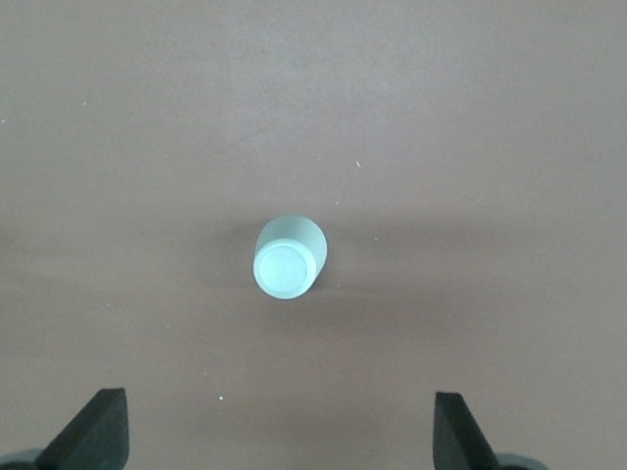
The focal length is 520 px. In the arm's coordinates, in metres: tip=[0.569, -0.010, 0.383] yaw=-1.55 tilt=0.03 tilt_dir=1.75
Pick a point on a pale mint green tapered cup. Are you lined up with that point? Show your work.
Pale mint green tapered cup: at (288, 257)
Where the gripper would land: (318, 228)
Gap right in the picture: about -0.024 m
Gap up in the picture: about -0.014 m
Picture right, in the arm's axes = (cos(yaw), sin(yaw)) = (cos(-1.55), sin(-1.55)) = (0.021, -1.000)
Picture up, in the arm's axes = (-sin(yaw), cos(yaw)) = (1.000, 0.021)
Move = gap right * picture right + gap up * picture up = -0.024 * (0.021, -1.000) + (-0.014) * (1.000, 0.021) = (-0.015, 0.024) m
New position = tip + move = (0.569, -0.010) + (-0.015, 0.024) = (0.554, 0.014) m
Length of the move = sqrt((-0.015)^2 + 0.024^2) = 0.028 m
Lined up (within 0.02 m)? 0.028 >= 0.02, so no
